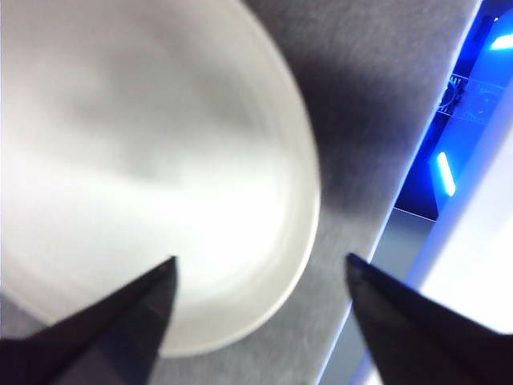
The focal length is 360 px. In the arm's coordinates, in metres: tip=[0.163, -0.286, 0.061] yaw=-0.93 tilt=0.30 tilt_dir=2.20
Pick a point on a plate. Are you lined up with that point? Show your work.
Plate: at (157, 139)
Where the gripper would land: (287, 237)
Offset right in the image ~ -0.060 m
Offset up in the image ~ 0.036 m
Image right, in the arm's axes = (cos(yaw), sin(yaw)) = (cos(-0.93), sin(-0.93)) = (0.598, -0.802)
Image up, in the arm's axes = (-sin(yaw), cos(yaw)) = (0.802, 0.598)
Move = offset right * image right + offset up * image up = -0.060 * (0.598, -0.802) + 0.036 * (0.802, 0.598) = (-0.007, 0.070) m
Goal = tip + move = (0.163, -0.286) + (-0.007, 0.070) = (0.156, -0.216) m
Length of the move = sqrt((-0.007)**2 + 0.070**2) = 0.070 m
Lined up (within 0.02 m)? 0.070 >= 0.02, so no
